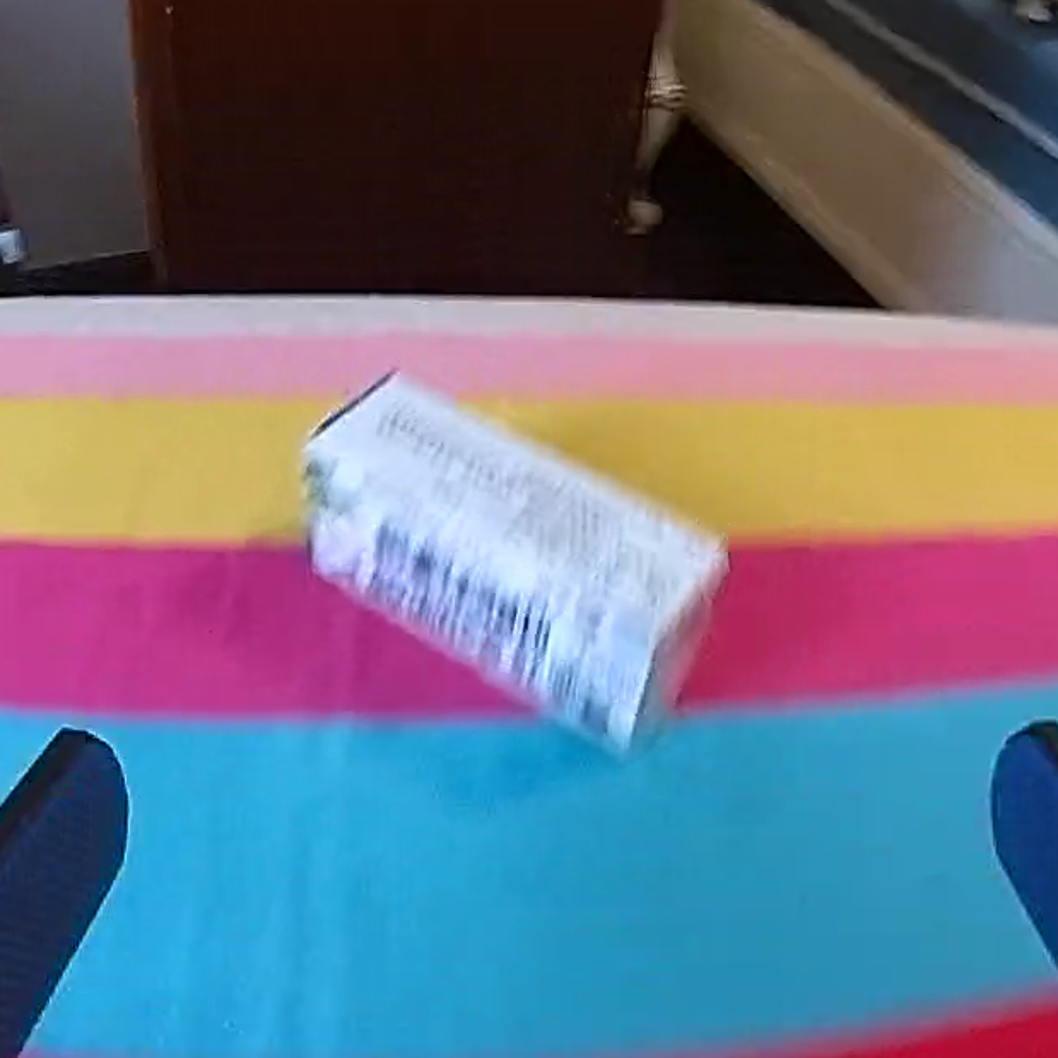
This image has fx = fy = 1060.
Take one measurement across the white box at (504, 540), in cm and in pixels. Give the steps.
Real size ≈ 4.2 cm
Endpoints: (446, 650), (550, 454)
Apparent size = √((550 − 446)² + (650 − 454)²) = 222 px
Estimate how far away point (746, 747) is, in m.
0.19
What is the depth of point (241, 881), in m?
0.16
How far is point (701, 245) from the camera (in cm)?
159.4
